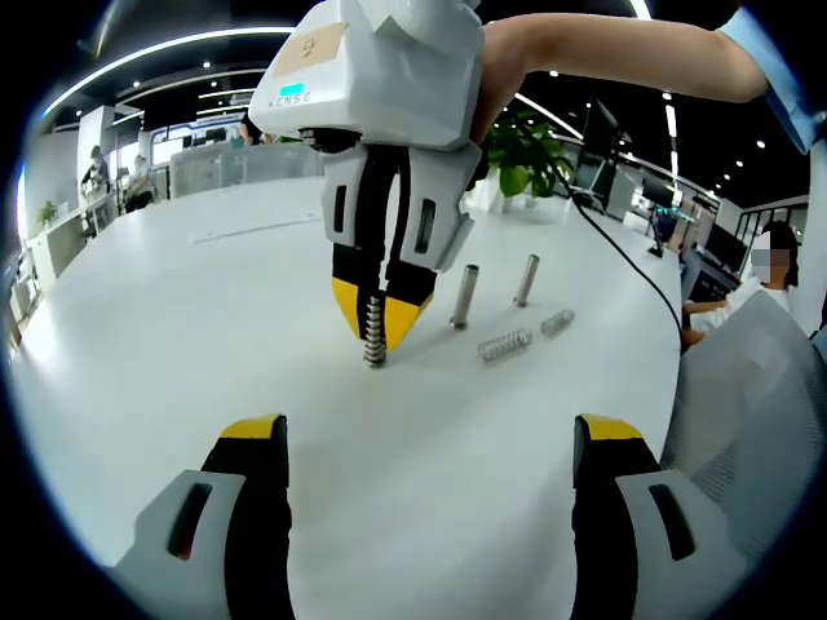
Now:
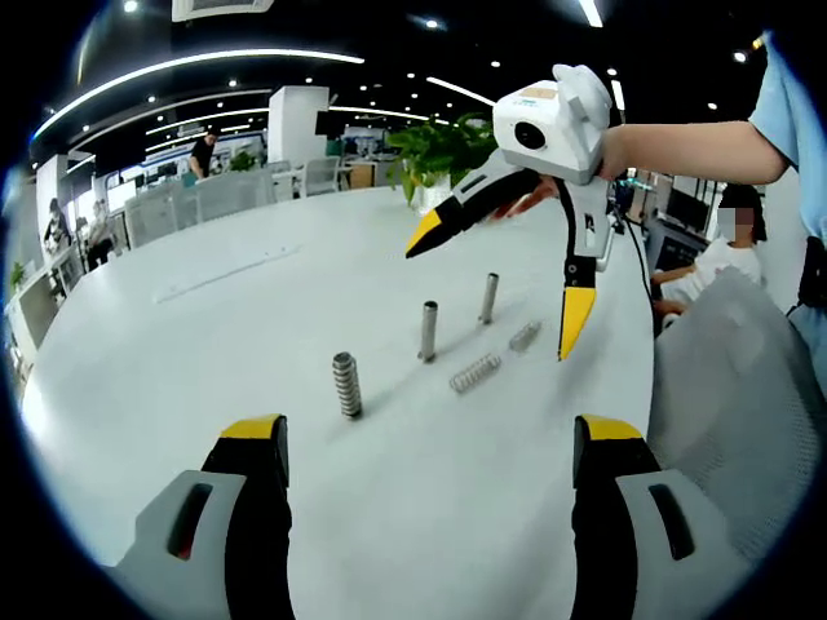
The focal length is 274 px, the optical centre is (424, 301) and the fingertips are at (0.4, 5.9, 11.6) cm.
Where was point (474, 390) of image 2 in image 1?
[501, 364]
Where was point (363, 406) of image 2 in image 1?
[387, 356]
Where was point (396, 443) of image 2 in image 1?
[415, 398]
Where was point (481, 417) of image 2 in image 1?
[504, 391]
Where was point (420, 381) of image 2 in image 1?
[448, 344]
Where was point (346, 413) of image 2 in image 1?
[369, 359]
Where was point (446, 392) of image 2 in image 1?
[473, 359]
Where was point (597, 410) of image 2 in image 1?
[607, 409]
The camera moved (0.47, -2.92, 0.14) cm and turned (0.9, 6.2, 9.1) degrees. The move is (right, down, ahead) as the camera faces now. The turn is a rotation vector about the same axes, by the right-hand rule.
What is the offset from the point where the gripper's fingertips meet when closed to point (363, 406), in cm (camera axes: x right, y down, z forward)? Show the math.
Match in image 1: (387, 356)
Lens distortion: too large to triangulate
Estimated depth ≈ 19.6 cm
Right of the camera ≈ -4.6 cm
Down from the camera ≈ 8.0 cm
Offset = (right, down, depth) - fingertips = (-4.6, 8.0, 19.6) - (0.4, 5.9, 11.6) = (-5.0, 2.1, 8.0) cm
Would closing now pinch that exact spot? no
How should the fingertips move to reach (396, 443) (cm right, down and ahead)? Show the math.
Match in image 1: (415, 398)
Lens distortion: too large to triangulate
Estimated depth ≈ 17.0 cm
Right of the camera ≈ -1.9 cm
Down from the camera ≈ 9.8 cm
Offset = (right, down, depth) - fingertips = (-1.9, 9.8, 17.0) - (0.4, 5.9, 11.6) = (-2.3, 3.9, 5.4) cm
Would closing now pinch that exact spot? no
